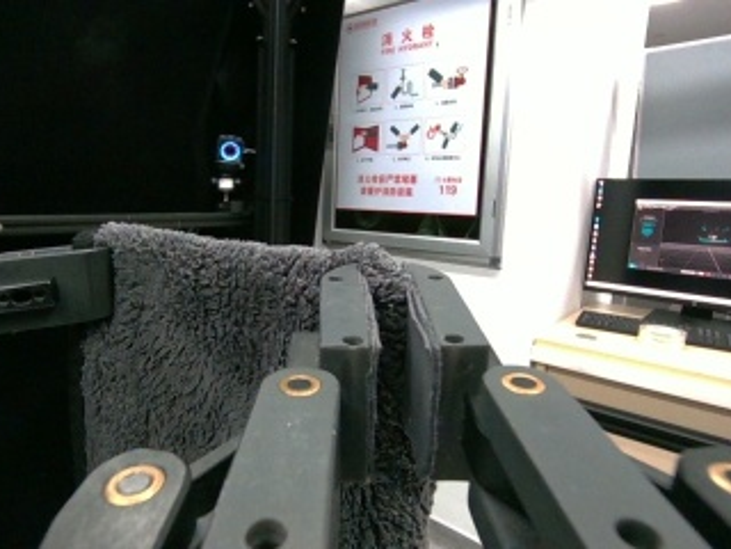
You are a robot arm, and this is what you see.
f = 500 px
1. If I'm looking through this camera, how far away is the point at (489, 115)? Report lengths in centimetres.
The point at (489, 115) sits about 131.3 cm away.
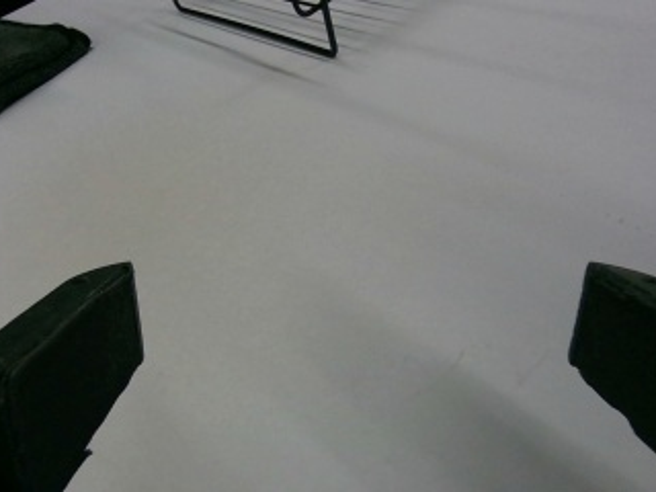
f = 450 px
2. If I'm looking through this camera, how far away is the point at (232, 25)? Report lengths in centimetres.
The point at (232, 25) sits about 34.4 cm away.
